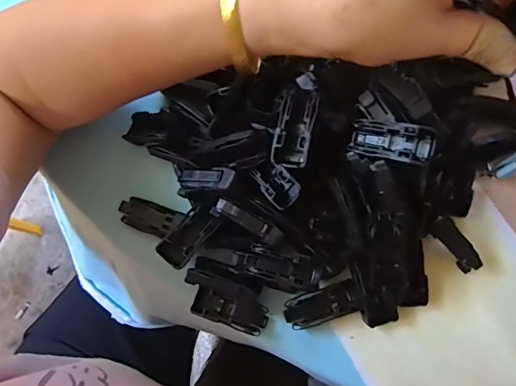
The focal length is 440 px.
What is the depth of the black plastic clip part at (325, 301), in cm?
28.3
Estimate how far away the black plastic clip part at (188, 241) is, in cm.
27.4
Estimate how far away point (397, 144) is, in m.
0.237
